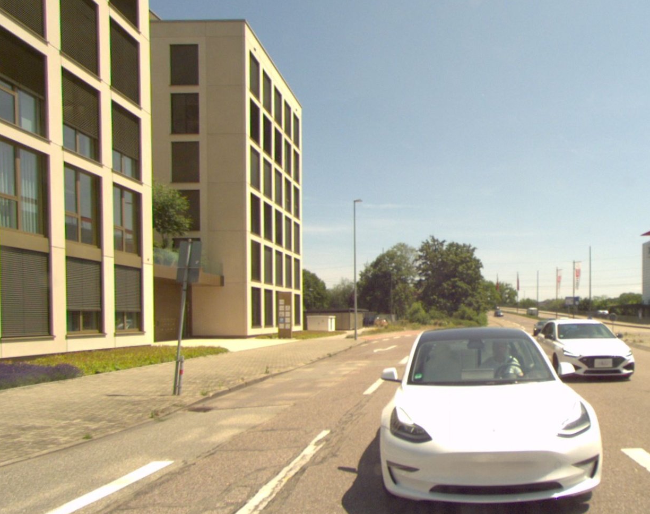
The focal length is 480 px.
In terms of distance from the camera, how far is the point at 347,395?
434 inches

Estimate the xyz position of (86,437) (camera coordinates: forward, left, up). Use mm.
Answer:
(8537, 3704, -2977)

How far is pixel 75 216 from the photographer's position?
71.7 feet

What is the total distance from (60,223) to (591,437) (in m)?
20.9

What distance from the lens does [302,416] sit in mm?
8960

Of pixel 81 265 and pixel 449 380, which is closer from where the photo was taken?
pixel 449 380

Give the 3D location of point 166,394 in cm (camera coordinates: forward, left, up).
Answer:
(1242, 361, -336)

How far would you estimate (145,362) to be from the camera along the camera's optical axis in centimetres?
1792

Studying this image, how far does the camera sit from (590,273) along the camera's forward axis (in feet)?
199

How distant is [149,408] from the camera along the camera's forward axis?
1067cm

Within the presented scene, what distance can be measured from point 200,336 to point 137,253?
13.8m

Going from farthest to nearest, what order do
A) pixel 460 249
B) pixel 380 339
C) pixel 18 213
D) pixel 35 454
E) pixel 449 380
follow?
1. pixel 460 249
2. pixel 380 339
3. pixel 18 213
4. pixel 35 454
5. pixel 449 380

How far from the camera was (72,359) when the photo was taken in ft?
62.6

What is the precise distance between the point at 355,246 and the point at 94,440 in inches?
1119

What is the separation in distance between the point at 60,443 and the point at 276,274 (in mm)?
35084

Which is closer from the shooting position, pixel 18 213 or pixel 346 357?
pixel 18 213

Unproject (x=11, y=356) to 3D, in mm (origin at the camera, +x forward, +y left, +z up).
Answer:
(18118, 9766, -3424)

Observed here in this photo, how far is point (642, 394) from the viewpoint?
856 cm

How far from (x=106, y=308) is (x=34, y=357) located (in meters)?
4.05

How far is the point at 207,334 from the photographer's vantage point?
3765 centimetres

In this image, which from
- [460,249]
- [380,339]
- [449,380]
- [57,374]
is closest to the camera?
[449,380]

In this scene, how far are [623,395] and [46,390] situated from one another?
1357 cm

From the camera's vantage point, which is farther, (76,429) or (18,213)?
(18,213)
